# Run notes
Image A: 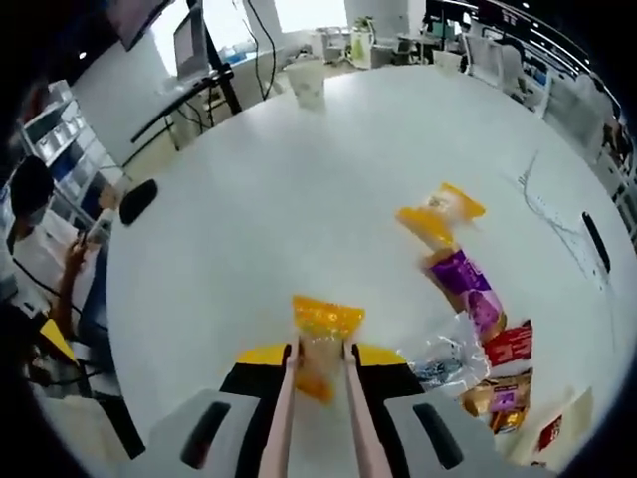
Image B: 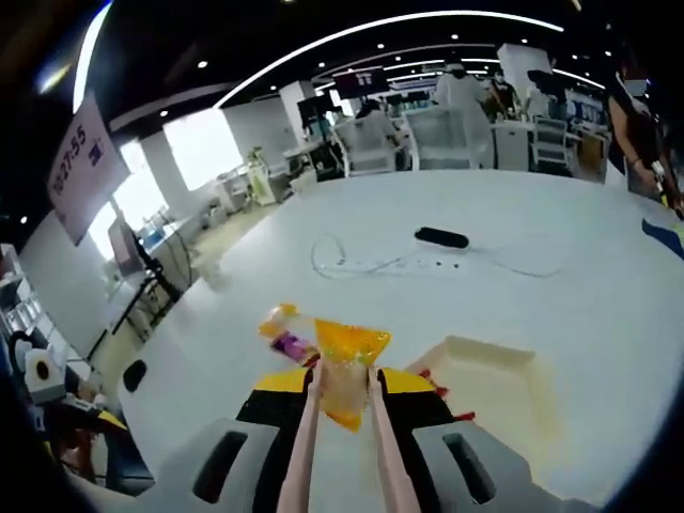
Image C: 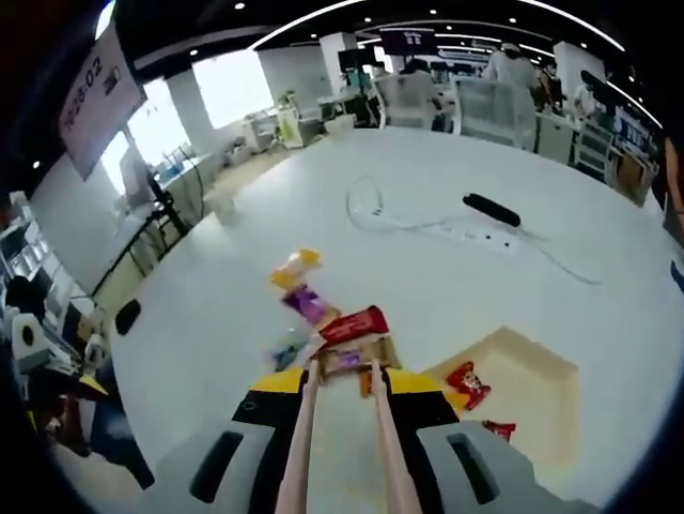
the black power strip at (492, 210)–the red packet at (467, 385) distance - 304 mm
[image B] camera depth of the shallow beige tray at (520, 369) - 188 mm
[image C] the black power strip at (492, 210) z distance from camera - 334 mm
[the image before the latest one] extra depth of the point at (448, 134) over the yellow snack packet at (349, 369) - 1103 mm
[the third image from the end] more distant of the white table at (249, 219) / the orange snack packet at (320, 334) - the white table
